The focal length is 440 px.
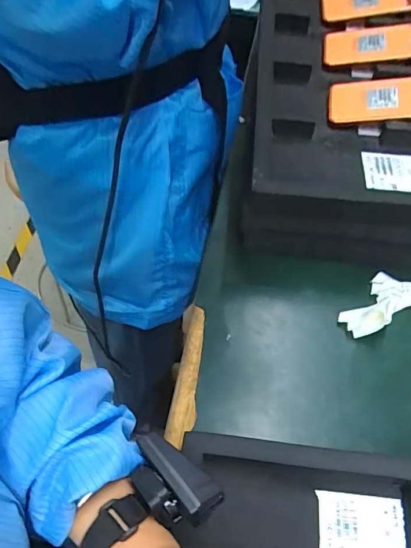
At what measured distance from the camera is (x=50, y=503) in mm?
272

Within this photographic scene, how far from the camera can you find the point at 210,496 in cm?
26.6

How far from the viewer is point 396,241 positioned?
50.7cm

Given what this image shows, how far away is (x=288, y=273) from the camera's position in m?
0.53

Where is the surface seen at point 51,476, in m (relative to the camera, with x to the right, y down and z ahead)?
(-0.105, 0.139, 0.273)

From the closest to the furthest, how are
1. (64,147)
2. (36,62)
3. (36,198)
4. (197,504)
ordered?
(197,504) → (36,62) → (64,147) → (36,198)

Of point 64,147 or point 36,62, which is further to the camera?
point 64,147

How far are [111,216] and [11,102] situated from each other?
0.14m

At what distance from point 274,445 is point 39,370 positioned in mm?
207

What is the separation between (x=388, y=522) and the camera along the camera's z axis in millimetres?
342

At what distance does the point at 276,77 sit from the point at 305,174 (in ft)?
0.58

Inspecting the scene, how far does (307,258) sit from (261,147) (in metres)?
0.13

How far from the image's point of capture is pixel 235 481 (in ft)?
1.13

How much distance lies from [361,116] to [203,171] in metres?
0.20

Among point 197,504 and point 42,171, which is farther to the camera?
point 42,171

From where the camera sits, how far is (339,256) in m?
0.53

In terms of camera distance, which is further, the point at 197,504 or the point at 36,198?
the point at 36,198

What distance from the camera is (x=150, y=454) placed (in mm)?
286

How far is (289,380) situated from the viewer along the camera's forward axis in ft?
1.43

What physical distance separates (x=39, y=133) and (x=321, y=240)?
0.31 metres

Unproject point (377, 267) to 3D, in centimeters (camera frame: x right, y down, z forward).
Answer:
(20.4, 0.0, 54.0)

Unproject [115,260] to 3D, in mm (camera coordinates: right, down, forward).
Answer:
(-113, -9, 564)

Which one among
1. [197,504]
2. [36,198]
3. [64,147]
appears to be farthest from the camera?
[36,198]
